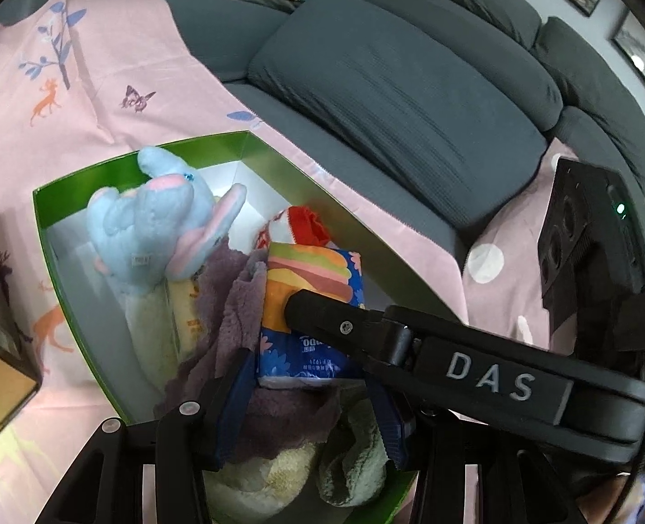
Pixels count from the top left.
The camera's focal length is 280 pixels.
Query: What is the range offset of the spot at (399, 101) behind the spot at (242, 262), in centimeters? Reply in plain English.
Result: 30.9cm, approximately.
Query: Determine the additional camera distance of the spot at (448, 92) over the spot at (78, 295). Measure in centimeters. Reply in plain English.
Result: I'd say 30.4cm.
Query: does the spot at (445, 219) exceed 20cm in distance from the camera
Result: Yes.
Query: In three-dimensional space, how far apart are the spot at (78, 295) and the spot at (200, 405), in centimeters? Reply in plain English.
Result: Looks like 15.3cm.
Query: Is the spot at (161, 326) out past 37cm from the camera?
Result: No.
Query: For this image, determine the depth of the spot at (200, 405). Measure in centimeters. Reply in plain English.
Result: Depth: 7.0cm.
